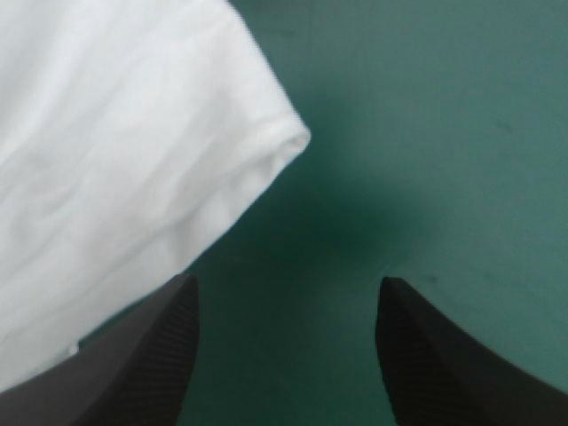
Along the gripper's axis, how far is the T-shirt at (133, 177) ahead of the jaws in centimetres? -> 3.7 centimetres
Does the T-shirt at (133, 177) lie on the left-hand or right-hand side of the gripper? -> left
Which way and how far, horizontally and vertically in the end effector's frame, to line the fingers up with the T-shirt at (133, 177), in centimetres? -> 5.2 centimetres to the left, then 2.6 centimetres up
